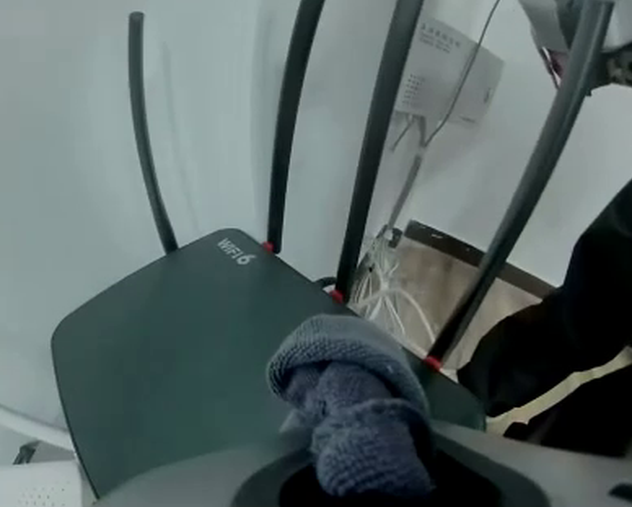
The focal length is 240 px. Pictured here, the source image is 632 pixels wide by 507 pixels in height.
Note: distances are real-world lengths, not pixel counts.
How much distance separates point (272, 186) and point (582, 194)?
99.6 centimetres

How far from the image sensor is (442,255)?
34.88 inches

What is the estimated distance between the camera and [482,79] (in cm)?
42.8

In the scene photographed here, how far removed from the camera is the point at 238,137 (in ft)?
0.599

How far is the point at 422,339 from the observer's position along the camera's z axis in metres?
0.623

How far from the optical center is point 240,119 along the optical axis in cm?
17.3

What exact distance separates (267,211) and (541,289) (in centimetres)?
109.2

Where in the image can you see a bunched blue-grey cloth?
(347,406)

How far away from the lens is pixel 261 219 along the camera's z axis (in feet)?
0.722

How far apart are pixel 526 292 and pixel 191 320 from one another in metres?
1.129

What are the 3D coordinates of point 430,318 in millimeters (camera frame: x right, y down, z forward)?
(344, 195, 669)

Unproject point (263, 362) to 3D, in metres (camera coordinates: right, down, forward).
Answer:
(-0.031, 0.058, 0.129)

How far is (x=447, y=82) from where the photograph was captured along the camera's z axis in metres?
0.420

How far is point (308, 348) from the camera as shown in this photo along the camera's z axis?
0.087m

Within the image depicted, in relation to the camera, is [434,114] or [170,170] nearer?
[170,170]

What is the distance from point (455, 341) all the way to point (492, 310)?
2.615 feet

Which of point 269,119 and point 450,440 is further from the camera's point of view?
point 269,119

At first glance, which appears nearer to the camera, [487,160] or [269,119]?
[269,119]
